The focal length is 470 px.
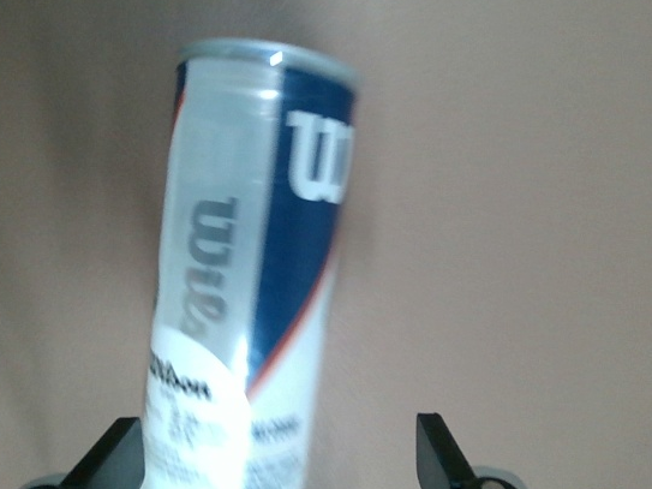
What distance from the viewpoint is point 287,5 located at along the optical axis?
0.742 ft

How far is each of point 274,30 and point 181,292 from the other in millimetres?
141

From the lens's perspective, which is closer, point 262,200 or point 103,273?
point 262,200

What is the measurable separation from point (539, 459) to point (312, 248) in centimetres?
22.1

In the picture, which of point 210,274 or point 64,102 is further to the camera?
point 64,102

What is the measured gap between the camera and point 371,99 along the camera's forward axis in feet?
0.776

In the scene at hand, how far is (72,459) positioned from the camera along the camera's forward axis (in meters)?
0.236

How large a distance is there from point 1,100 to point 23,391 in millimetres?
144

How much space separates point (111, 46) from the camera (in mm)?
217

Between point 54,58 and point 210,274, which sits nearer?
point 210,274

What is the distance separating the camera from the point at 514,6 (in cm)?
24.2

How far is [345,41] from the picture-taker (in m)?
0.232

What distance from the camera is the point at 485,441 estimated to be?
273mm

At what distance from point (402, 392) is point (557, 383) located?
3.69 inches

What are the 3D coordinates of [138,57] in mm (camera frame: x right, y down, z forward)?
(-89, -89, 219)

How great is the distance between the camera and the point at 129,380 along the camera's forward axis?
9.34 inches

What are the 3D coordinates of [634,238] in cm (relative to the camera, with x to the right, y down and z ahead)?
(17.7, -0.3, 27.0)

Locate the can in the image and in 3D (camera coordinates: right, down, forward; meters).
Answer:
(250, 314), at (-0.025, 0.023, 0.155)
